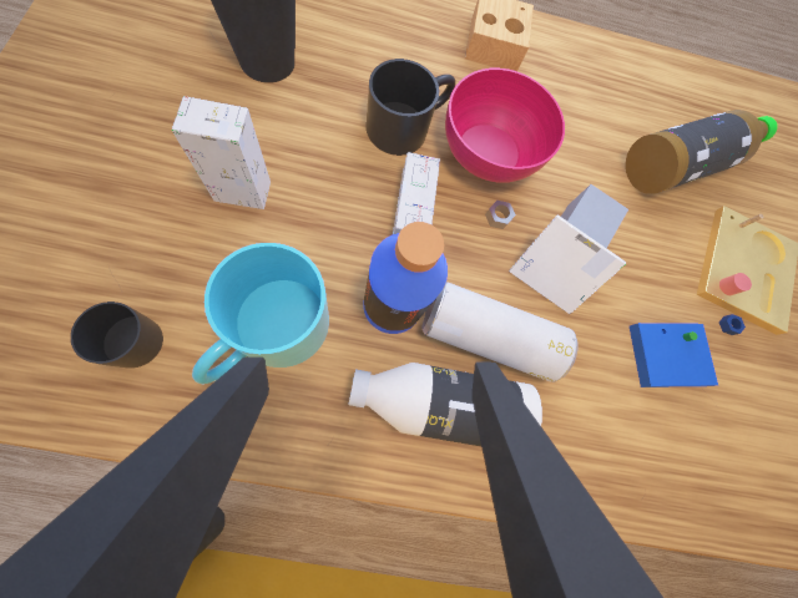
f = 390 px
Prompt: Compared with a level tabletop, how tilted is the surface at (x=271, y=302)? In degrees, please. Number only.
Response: 0

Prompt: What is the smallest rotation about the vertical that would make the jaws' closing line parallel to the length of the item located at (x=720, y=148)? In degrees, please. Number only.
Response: 23

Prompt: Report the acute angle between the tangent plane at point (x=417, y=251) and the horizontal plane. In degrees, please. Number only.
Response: 0

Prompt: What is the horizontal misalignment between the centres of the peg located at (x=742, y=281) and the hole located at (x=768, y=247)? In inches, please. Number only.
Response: 3.4

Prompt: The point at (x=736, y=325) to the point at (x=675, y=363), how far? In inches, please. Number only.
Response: 4.1

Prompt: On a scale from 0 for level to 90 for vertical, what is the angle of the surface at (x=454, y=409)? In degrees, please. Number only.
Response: 10

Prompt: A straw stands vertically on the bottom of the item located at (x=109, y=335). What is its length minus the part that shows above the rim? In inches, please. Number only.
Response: 1.5

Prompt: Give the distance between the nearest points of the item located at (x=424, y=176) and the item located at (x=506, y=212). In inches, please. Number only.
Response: 2.5

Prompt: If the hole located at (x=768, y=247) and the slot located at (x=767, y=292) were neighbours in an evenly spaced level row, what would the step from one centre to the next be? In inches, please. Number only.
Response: 2.3

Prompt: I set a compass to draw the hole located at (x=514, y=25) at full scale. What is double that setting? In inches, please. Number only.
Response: 1.0

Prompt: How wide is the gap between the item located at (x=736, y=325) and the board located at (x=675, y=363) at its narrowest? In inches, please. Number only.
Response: 1.4

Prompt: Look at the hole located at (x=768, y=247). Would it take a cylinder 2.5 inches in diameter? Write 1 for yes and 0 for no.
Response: 0

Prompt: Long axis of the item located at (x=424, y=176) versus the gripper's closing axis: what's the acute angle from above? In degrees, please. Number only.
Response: 83

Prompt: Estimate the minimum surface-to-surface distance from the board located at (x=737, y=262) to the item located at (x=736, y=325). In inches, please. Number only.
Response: 0.3

